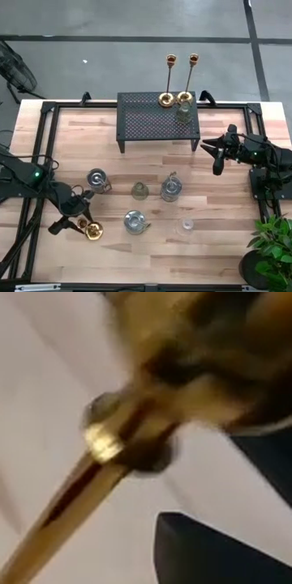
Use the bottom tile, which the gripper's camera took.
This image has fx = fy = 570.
### Taking 3.5 centimeters as the threshold, is the spot at (167, 387) beyond it from the camera? Return JSON.
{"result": true}

### What's the straight distance from the spot at (250, 472) over to the spot at (146, 312)? [cm] Return JSON.
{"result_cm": 25.8}

### In terms of depth, which comes first from the camera: the spot at (159, 459) or the spot at (273, 451)? Return JSON.
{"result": "spot at (159, 459)"}

### How far away does the spot at (143, 505) sit from the point where this was shot? [cm] Return JSON.
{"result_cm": 26.1}

### Camera distance of the spot at (146, 312)? [cm] Return JSON.
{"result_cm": 5.2}

### Work out how far the spot at (250, 472) is from the camera's viewpoint. [cm] Return JSON.
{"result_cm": 30.4}

### depth of the spot at (162, 431)
[cm] Return JSON.
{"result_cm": 6.5}

